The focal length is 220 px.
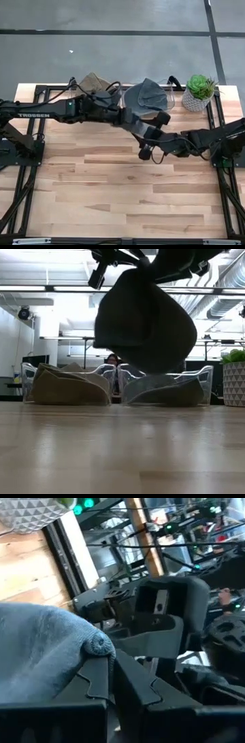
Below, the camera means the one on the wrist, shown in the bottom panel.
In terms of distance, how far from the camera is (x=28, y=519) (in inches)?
16.45

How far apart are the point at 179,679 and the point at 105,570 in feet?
8.263

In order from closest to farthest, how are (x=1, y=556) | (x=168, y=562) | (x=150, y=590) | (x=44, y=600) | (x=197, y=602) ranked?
(x=197, y=602), (x=150, y=590), (x=1, y=556), (x=44, y=600), (x=168, y=562)

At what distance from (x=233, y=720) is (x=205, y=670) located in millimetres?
185

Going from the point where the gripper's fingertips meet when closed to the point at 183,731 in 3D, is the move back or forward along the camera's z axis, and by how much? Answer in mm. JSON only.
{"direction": "back", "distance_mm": 66}

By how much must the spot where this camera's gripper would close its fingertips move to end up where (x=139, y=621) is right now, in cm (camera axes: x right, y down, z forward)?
(1.6, -1.9, 7.0)

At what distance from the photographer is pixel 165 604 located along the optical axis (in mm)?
185

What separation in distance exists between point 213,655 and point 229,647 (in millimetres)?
24

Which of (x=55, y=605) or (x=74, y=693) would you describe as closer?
(x=74, y=693)

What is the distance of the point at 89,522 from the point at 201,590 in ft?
7.258

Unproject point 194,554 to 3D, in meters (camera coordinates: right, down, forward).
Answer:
(0.544, -0.506, 1.777)

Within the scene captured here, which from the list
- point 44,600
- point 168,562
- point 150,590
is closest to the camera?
point 150,590

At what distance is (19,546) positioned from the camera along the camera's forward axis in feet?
1.521

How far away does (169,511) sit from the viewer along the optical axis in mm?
1963

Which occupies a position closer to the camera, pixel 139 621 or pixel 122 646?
pixel 122 646

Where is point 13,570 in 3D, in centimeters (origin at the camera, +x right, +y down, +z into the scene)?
(-22.6, -10.4, 43.1)

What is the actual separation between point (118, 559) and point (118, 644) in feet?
8.922

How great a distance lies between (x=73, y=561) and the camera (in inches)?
24.03

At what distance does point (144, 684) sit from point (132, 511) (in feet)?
5.760

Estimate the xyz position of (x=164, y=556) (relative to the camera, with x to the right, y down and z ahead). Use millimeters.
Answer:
(300, -467, 1670)

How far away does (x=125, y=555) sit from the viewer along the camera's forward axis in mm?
2680

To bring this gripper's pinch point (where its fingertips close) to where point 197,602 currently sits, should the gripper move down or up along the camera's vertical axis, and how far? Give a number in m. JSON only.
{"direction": "up", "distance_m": 0.033}

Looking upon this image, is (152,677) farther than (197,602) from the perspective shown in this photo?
No

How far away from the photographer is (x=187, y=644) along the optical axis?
0.176 m

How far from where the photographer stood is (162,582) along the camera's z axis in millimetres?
184

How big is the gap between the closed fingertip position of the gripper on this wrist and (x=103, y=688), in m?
0.043

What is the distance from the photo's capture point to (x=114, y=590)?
22.41 inches
